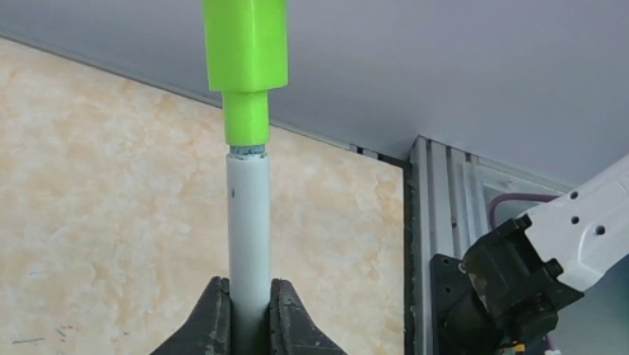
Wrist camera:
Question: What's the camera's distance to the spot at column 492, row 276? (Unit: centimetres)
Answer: Roughly 48.1cm.

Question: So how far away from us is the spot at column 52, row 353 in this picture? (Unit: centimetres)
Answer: Roughly 41.6cm.

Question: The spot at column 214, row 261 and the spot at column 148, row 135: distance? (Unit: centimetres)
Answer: Roughly 18.6cm.

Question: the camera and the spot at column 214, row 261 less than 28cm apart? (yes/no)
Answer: No.

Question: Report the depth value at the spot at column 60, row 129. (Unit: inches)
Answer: Roughly 23.3in.

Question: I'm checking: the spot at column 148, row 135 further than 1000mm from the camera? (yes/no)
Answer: No.

